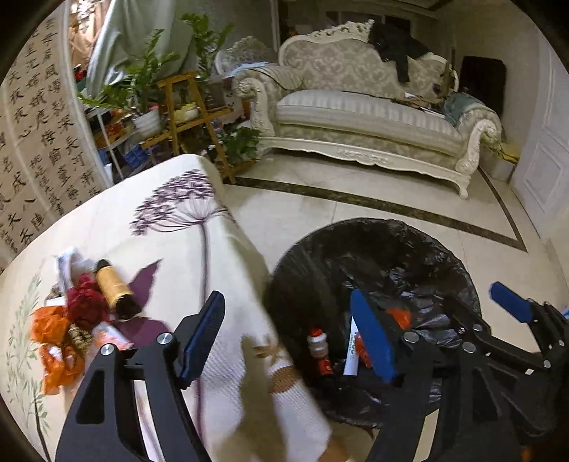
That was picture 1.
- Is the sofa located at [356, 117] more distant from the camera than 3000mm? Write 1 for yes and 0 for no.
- 0
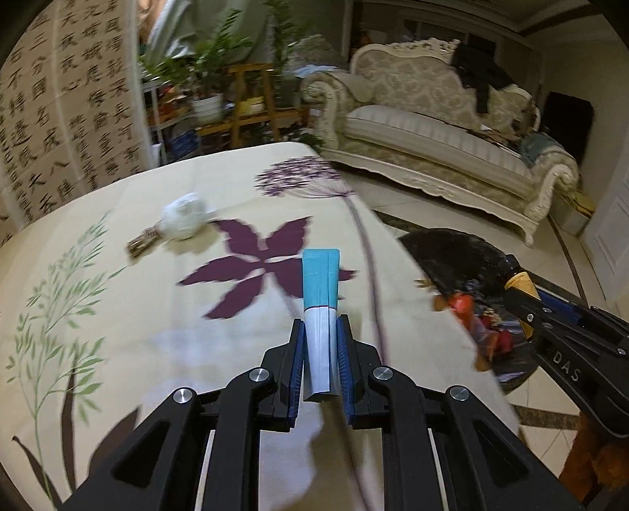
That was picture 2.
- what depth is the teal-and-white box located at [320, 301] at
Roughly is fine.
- 125mm
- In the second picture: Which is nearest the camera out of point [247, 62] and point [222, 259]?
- Point [222, 259]
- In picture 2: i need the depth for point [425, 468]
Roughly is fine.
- 37mm
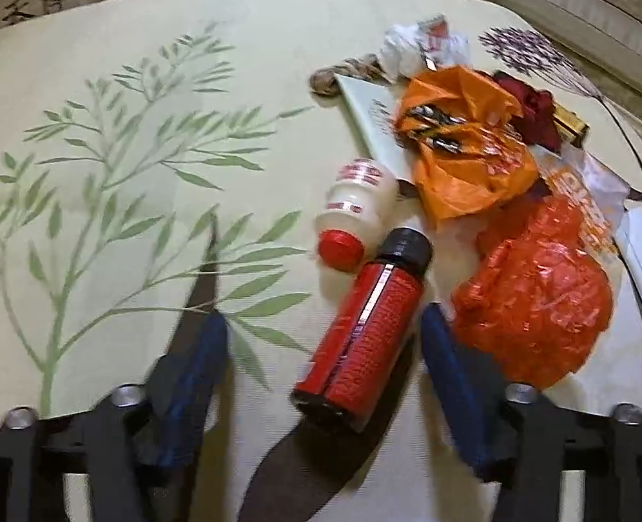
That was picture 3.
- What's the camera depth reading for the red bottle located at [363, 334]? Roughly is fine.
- 109mm
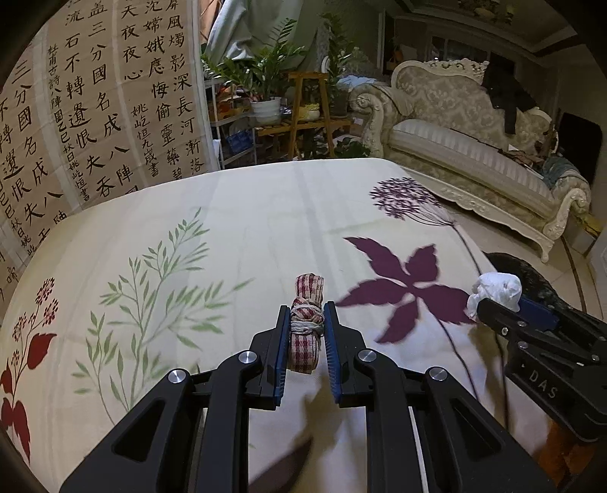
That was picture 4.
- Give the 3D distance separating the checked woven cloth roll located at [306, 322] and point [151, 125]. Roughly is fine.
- 920mm
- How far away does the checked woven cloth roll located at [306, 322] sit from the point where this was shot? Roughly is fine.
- 107mm
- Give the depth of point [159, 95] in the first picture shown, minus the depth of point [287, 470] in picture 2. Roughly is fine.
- 786mm
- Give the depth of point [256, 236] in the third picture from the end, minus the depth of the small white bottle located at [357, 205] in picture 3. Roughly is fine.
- 84mm
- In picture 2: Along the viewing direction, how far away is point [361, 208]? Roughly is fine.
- 255mm
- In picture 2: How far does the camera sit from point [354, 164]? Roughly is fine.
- 1534mm
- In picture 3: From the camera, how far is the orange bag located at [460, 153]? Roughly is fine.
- 146mm
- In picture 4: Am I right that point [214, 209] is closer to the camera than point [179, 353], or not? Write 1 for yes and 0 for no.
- 0
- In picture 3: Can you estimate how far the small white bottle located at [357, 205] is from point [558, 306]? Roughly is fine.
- 75mm
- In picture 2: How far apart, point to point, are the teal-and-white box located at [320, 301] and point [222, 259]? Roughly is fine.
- 110mm
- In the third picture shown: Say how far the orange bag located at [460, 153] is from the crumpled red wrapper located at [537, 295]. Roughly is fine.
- 70mm
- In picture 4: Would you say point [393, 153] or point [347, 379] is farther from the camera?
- Point [393, 153]
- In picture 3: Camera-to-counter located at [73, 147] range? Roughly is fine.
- 178mm
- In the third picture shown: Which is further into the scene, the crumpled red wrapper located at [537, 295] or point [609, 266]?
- Point [609, 266]
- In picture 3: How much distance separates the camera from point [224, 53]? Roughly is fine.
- 238mm
